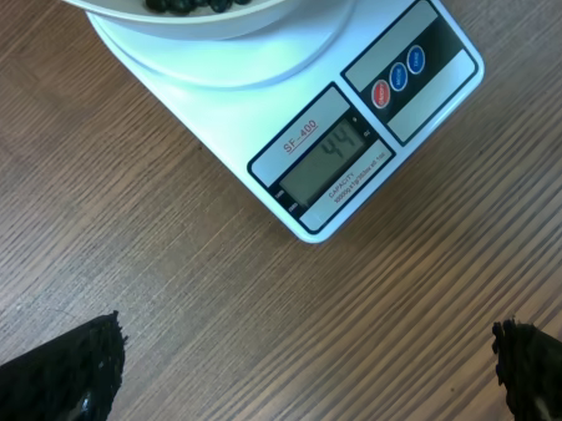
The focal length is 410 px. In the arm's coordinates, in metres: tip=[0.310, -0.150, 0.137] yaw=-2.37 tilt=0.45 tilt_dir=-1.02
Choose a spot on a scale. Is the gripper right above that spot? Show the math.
Scale: pixel (312, 99)
Going straight down, the gripper lands at: (292, 248)
Offset right in the picture ≈ 0.009 m
Offset up in the picture ≈ 0.084 m
Picture right, in the arm's axes = (cos(yaw), sin(yaw)) = (cos(-2.37), sin(-2.37)) = (-0.717, -0.697)
Picture up, in the arm's axes = (-sin(yaw), cos(yaw)) = (0.697, -0.717)
Move = offset right * picture right + offset up * picture up = 0.009 * (-0.717, -0.697) + 0.084 * (0.697, -0.717) = (0.052, -0.067) m
Target = tip + move = (0.310, -0.150) + (0.052, -0.067) = (0.362, -0.217) m
Length of the move = sqrt(0.052^2 + (-0.067)^2) = 0.085 m
Lined up (within 0.02 m)? 0.085 >= 0.02, so no
